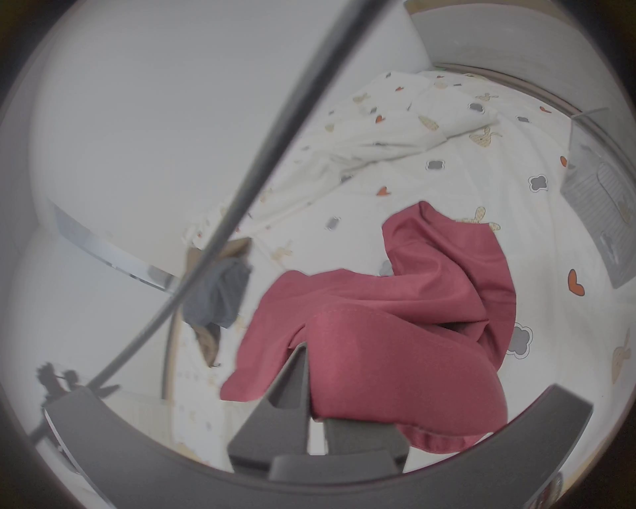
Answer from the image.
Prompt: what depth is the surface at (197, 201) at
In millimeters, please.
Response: 1059 mm

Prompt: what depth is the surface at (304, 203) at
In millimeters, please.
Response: 546 mm

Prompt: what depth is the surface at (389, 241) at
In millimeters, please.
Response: 225 mm

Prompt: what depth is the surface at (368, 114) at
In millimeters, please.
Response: 528 mm

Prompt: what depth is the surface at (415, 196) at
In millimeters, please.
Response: 316 mm

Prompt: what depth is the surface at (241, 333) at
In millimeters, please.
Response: 450 mm

